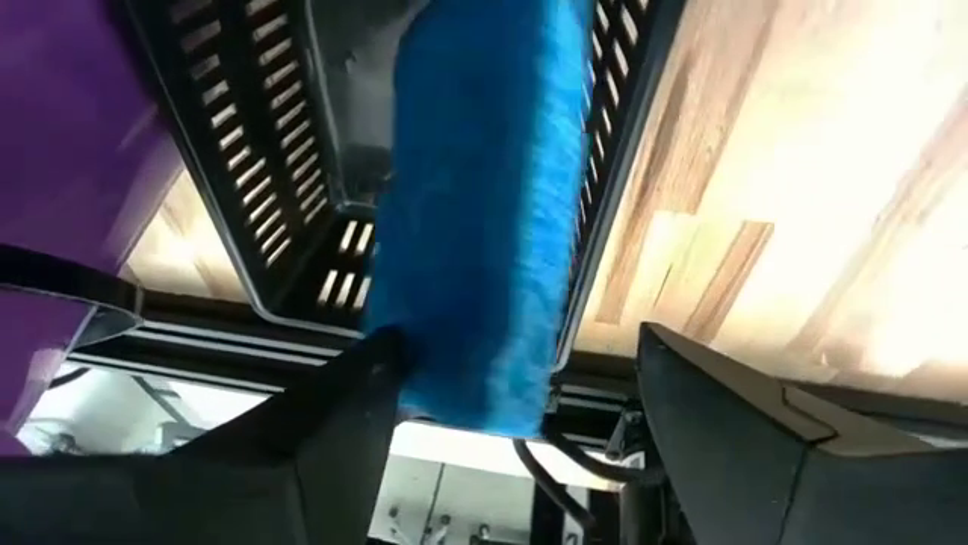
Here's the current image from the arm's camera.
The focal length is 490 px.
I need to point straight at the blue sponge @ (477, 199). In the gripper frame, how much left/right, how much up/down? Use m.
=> Shift 0.012 m left and 0.033 m up.
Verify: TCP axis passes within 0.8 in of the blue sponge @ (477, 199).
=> no
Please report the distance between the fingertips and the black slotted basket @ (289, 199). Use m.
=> 0.109 m away.
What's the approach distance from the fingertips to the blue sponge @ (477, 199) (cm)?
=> Approximately 0.5 cm.
